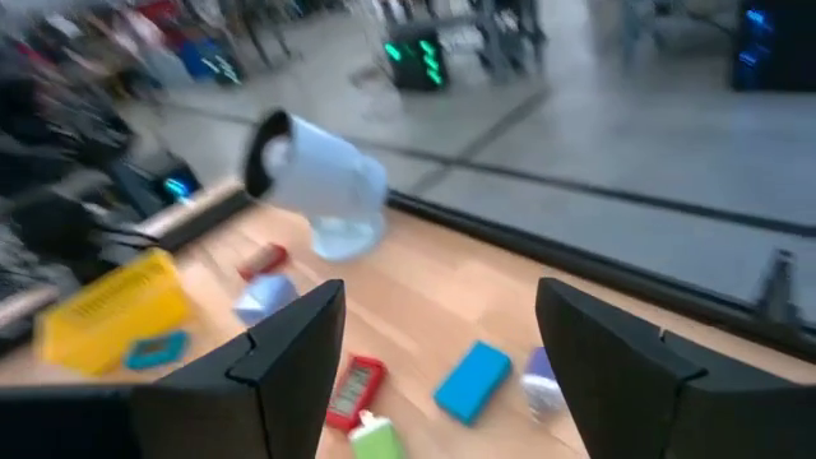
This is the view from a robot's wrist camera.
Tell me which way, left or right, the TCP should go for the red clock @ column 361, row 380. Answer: Left, no doubt.
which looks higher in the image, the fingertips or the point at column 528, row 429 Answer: The fingertips are higher in the image.
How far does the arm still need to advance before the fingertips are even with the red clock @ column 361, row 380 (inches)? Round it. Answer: The red clock @ column 361, row 380 is 8 inches ahead.
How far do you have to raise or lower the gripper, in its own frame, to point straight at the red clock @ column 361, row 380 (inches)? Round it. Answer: It's 8 inches down in the gripper's frame.
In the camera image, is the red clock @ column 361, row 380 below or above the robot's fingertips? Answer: In the camera image, the red clock @ column 361, row 380 is below the robot's fingertips.
